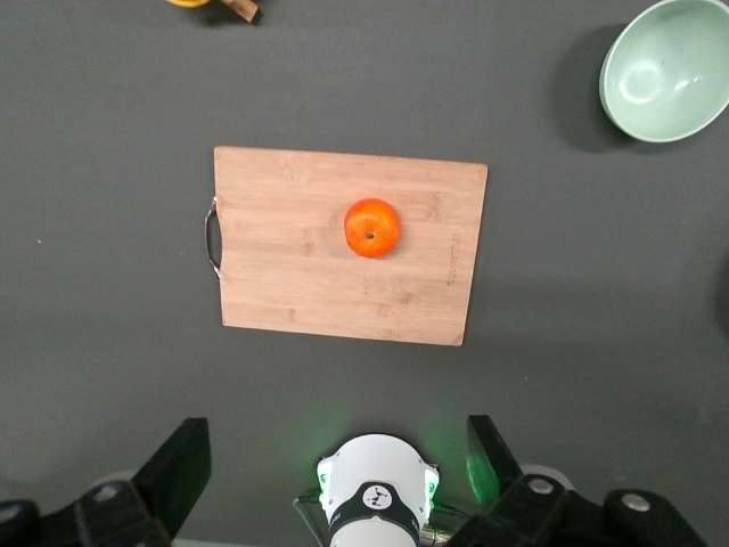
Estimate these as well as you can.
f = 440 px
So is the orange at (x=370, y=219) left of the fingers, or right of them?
Right
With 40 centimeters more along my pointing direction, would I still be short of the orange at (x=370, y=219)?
Nope
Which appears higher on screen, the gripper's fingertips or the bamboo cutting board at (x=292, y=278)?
The bamboo cutting board at (x=292, y=278)
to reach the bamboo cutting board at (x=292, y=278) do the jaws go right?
Nope
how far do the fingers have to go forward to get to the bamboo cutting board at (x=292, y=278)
41.9 centimeters
